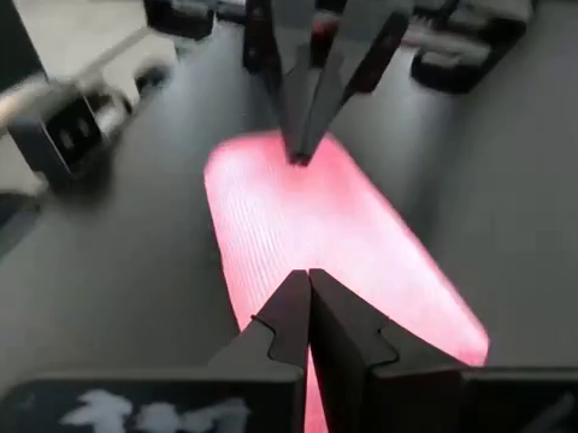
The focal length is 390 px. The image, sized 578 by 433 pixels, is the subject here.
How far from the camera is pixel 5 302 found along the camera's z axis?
0.184m

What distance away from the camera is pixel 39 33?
2.734m

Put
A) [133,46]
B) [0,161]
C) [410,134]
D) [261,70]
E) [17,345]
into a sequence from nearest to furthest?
[17,345], [261,70], [410,134], [0,161], [133,46]

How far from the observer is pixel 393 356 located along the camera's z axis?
0.202ft

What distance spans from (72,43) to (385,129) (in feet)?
9.868

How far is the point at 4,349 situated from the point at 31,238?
0.069m

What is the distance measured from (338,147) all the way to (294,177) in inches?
2.03

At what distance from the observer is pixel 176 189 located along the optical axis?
241 millimetres

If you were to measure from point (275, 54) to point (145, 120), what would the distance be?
0.524ft

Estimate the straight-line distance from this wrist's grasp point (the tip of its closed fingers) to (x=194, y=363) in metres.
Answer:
0.081

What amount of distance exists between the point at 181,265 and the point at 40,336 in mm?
71

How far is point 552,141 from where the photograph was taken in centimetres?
26.7

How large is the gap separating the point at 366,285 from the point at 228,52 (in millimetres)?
312

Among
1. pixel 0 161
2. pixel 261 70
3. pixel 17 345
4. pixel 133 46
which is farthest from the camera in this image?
pixel 133 46

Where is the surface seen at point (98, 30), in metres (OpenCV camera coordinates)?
(-1.397, -1.362, 2.781)

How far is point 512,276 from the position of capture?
19.1cm

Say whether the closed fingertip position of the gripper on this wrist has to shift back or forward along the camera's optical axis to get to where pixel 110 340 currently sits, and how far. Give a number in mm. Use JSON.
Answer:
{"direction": "forward", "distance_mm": 60}

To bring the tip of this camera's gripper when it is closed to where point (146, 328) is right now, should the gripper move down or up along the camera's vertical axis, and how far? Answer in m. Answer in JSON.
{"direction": "down", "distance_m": 0.032}

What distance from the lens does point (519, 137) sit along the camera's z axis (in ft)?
0.887

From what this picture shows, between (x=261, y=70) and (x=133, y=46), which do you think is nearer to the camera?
(x=261, y=70)

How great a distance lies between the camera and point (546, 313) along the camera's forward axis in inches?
6.97

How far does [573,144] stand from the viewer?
0.864 feet

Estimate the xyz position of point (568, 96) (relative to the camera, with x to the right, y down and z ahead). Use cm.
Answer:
(21.2, -9.1, 30.7)

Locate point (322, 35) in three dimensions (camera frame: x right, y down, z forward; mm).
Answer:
(16, -89, 193)

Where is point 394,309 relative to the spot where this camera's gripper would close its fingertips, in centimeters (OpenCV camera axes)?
(3.7, 1.8, 4.9)

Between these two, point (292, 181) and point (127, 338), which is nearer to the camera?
point (127, 338)

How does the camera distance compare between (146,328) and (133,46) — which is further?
(133,46)
